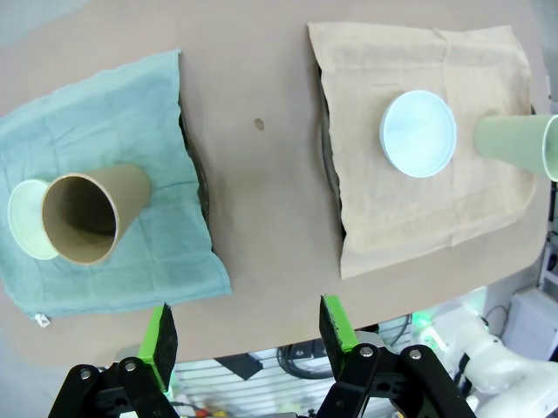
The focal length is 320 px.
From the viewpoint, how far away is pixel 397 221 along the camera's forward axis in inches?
17.37

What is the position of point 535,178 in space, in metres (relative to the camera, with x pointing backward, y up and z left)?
(-0.442, 0.070, -0.492)

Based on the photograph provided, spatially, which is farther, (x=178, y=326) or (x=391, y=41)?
(x=178, y=326)

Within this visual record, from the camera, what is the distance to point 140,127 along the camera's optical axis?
1.242ft

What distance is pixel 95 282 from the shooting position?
426 mm

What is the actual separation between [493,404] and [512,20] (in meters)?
0.714

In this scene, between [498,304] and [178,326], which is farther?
[498,304]

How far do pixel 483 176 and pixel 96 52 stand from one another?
0.626 m

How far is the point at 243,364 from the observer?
2.192 feet

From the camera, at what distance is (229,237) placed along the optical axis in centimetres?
44.3

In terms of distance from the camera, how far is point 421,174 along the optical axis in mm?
382

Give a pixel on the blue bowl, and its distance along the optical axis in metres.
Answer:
(417, 132), 0.371 metres

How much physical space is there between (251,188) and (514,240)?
530mm

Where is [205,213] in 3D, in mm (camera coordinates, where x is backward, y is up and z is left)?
(-417, 3, 90)

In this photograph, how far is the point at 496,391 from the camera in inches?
17.88

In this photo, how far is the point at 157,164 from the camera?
1.295 ft

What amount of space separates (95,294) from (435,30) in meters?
0.664

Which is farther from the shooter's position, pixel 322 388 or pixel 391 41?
pixel 322 388
